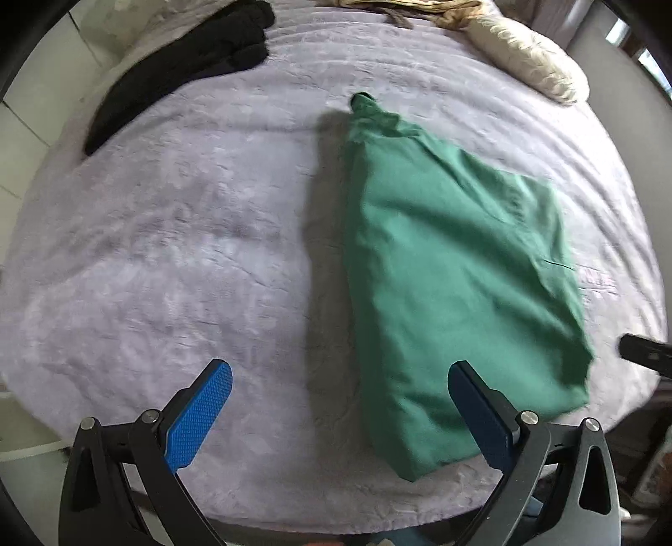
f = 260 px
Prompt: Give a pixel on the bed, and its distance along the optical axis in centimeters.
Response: (168, 252), 23 centimeters

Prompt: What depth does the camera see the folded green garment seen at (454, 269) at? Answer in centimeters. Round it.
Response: about 20 centimeters

